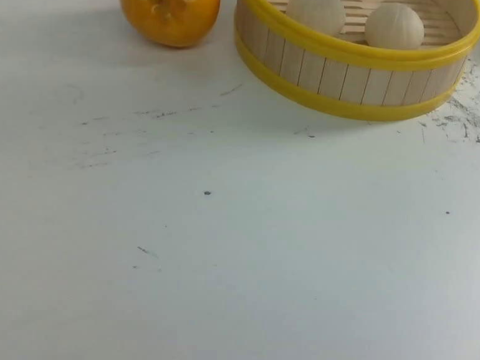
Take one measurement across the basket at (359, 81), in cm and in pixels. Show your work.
Actual span ≈ 20.9 cm
Opposite edges: (235, 40), (477, 40)
Apparent span = 477 - 235 = 242 px
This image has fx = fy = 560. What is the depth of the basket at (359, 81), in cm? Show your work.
Distance from the camera = focal length × actual span / apparent span = 560 × 20.9 / 242 = 48.4 cm
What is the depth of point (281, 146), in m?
0.436
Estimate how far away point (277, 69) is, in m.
0.469
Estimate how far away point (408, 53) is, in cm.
43.9
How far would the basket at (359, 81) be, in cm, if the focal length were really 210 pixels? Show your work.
Distance from the camera = focal length × actual span / apparent span = 210 × 20.9 / 242 = 18.1 cm
